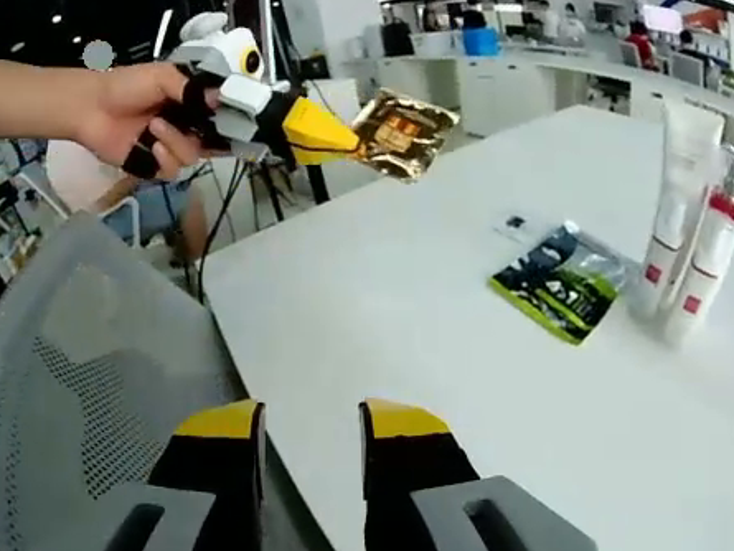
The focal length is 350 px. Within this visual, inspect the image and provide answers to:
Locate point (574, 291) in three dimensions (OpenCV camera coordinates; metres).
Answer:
(0.203, 0.018, 0.296)

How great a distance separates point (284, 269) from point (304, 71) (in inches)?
183.38

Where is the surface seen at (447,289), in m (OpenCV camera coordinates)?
(0.079, 0.014, 0.336)

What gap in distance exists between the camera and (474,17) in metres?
3.809

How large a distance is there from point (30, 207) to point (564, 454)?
15.817 ft

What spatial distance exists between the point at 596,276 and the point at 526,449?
7.97 inches

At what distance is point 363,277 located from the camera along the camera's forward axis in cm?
36.9

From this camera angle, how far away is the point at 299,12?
12.126 ft

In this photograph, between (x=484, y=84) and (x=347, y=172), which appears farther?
(x=484, y=84)

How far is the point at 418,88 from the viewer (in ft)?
10.865

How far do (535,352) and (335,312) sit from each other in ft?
0.610

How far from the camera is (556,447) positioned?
19.1 cm

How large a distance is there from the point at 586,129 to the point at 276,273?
2.596 feet

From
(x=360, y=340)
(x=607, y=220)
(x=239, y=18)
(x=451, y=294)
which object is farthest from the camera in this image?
(x=239, y=18)

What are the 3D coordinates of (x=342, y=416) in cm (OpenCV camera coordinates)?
(-1.5, 10.3, 24.1)

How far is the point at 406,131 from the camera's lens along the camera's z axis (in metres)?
0.217

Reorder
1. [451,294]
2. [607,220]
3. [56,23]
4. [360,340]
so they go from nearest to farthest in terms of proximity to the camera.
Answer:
[360,340]
[451,294]
[607,220]
[56,23]

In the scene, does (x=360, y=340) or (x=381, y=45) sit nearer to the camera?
(x=360, y=340)

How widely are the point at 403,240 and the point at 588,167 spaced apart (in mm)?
400

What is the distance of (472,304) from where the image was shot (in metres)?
0.314

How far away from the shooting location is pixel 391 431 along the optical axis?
0.301 ft

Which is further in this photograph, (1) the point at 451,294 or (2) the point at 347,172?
(2) the point at 347,172

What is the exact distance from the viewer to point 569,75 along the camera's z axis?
2200 mm
